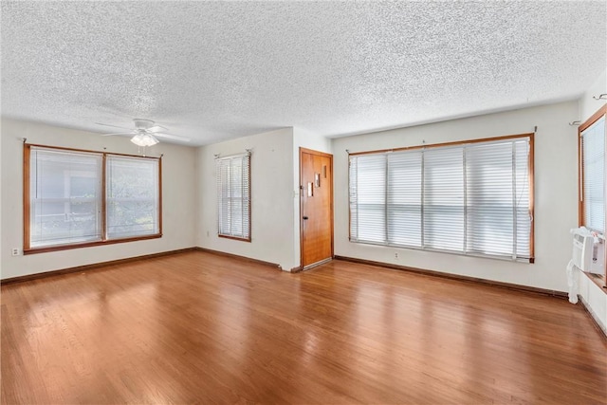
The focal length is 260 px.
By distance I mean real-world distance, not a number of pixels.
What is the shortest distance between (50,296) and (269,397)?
365cm

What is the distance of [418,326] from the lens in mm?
2666

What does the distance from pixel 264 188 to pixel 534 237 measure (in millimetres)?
4248

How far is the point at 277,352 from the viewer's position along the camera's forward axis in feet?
7.34

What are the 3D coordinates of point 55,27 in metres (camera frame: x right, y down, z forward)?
(-1.75, -1.23, 1.83)

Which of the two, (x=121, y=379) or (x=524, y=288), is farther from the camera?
(x=524, y=288)

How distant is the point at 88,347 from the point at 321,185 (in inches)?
160

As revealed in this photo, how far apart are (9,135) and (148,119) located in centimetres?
222

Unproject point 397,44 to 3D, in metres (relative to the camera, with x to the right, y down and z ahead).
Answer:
(0.74, -1.24, 2.04)

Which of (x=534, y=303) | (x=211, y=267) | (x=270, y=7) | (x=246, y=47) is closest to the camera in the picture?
(x=270, y=7)

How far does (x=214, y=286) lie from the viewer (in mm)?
3895

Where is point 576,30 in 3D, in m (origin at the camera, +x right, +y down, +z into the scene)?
(1.99, -1.25, 1.89)

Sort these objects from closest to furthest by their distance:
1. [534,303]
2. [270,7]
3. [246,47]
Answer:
[270,7], [246,47], [534,303]

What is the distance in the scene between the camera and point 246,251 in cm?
544

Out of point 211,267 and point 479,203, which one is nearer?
point 479,203

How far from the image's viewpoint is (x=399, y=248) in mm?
4699

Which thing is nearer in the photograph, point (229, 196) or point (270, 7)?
point (270, 7)

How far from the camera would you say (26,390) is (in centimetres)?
180

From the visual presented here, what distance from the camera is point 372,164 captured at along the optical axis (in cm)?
499

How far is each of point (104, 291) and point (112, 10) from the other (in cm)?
359

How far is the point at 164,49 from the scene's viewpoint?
2.11 meters

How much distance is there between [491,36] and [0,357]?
469 centimetres

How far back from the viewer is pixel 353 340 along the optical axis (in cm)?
243
